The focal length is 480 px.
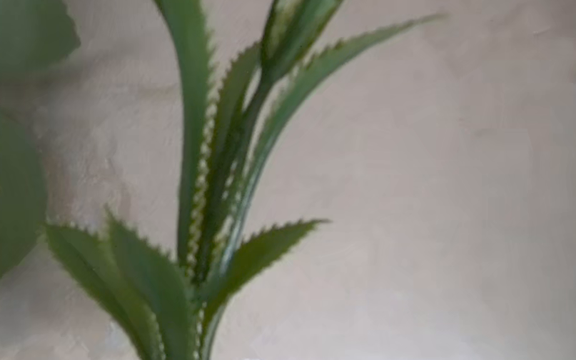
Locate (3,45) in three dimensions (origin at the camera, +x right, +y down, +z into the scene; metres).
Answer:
(-0.068, -0.030, 0.107)

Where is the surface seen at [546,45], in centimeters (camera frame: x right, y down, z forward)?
(6.8, -3.3, 15.7)

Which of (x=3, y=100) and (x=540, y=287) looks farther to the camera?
(x=540, y=287)

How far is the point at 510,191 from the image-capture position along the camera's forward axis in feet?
0.51

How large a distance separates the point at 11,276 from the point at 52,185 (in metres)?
0.03

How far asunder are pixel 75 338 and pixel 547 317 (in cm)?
14.1

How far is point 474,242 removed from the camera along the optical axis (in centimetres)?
15.4

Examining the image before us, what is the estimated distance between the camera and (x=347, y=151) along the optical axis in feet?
0.48

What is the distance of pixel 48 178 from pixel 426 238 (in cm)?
11.1

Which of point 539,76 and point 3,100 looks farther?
point 539,76

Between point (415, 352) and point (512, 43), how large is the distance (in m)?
0.09

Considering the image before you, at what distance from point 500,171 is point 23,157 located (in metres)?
0.13

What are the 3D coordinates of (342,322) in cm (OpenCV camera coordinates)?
(1.5, 4.0, 14.7)

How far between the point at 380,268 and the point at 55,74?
0.11 m

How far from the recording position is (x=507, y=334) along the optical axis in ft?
0.51

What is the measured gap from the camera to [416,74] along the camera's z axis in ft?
0.49

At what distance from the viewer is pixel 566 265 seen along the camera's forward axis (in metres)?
0.16

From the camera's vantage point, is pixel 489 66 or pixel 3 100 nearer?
pixel 3 100

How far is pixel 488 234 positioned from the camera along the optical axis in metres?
0.15

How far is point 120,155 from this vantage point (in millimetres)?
134

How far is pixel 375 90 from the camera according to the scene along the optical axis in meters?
0.15
